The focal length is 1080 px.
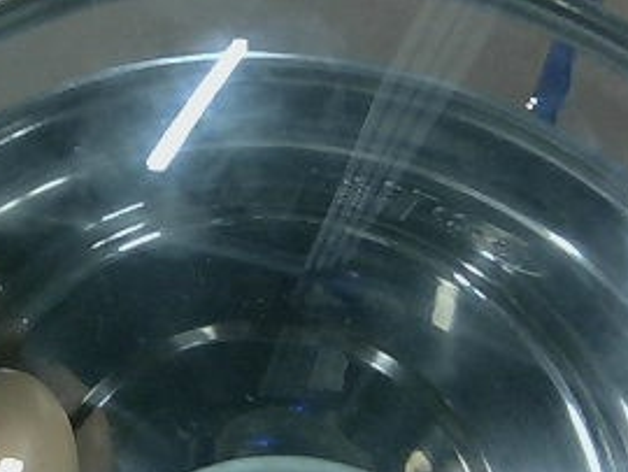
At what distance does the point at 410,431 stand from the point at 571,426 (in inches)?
1.78

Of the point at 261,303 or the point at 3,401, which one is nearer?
the point at 3,401

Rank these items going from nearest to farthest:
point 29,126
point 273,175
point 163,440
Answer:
point 29,126 < point 273,175 < point 163,440

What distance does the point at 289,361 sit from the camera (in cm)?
30.3

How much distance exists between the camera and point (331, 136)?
23.8cm

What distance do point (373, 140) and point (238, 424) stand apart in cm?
10.4

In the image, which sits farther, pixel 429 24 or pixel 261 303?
pixel 261 303

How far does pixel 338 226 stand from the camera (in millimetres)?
266

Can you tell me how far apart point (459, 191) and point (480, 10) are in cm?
4.9

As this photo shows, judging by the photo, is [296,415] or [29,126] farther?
[296,415]

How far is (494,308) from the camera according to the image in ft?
0.90

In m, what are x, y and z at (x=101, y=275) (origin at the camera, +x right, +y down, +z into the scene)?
(-0.055, 0.010, 0.275)

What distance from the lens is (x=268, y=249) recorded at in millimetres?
277

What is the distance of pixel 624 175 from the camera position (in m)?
0.23

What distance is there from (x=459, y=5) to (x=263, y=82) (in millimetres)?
42

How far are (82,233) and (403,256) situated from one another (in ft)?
0.26

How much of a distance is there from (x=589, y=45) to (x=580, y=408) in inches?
3.97

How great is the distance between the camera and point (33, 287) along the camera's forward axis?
264mm

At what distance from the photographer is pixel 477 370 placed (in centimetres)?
28.8

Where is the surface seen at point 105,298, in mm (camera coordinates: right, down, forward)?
(-55, 17, 283)

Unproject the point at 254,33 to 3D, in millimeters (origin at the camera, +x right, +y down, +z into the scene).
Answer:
(-12, -40, 215)

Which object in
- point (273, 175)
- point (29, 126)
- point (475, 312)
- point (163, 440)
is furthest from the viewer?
point (163, 440)

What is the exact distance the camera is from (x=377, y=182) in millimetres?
250
